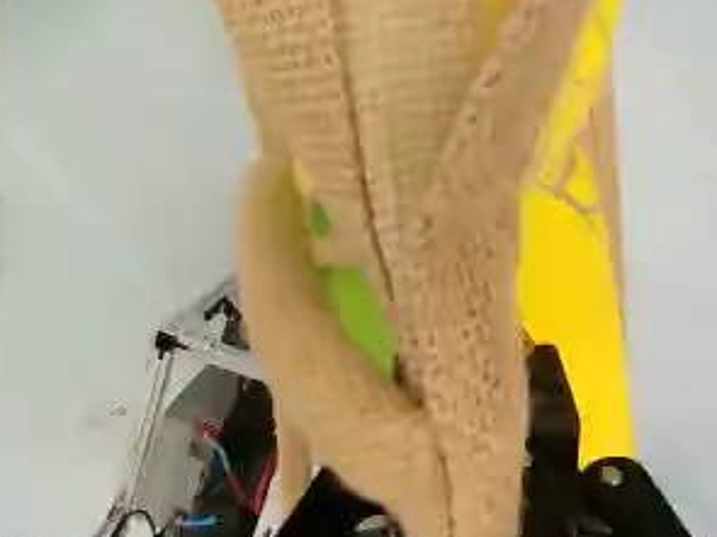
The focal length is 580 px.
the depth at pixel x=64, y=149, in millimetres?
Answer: 1279 mm
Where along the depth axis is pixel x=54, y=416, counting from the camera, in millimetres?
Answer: 1485 mm
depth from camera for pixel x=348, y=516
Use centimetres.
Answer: 12.4 cm
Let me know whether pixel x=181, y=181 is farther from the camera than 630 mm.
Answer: yep
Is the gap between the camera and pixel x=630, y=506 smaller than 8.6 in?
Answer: yep
